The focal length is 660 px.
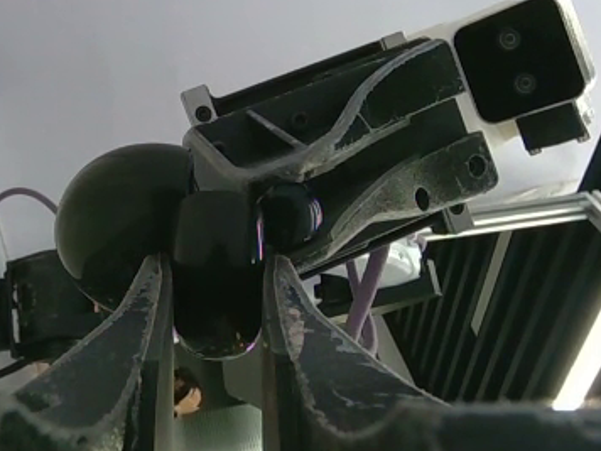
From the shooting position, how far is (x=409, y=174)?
21.7cm

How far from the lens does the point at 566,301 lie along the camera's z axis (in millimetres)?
2880

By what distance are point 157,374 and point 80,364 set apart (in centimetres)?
1.1

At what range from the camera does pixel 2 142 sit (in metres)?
0.771

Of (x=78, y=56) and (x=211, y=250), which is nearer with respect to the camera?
(x=211, y=250)

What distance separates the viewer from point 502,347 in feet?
11.425

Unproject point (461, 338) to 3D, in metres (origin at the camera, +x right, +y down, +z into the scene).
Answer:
(0.895, 0.629, 3.873)

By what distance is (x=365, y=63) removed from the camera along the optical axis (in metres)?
0.233

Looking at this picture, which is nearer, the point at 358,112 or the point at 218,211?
the point at 218,211

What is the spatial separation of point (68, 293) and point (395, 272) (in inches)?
10.47

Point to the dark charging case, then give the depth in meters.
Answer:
[216, 262], 0.129 meters

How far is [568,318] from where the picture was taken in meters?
2.914

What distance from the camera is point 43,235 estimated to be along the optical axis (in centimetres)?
87.6

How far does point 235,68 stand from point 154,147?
66.8 cm

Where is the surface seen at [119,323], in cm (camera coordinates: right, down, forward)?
(-2.8, 1.5, 9.9)

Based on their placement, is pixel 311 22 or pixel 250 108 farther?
pixel 311 22

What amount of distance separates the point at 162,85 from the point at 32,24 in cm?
16.5

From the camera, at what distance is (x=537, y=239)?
3033mm
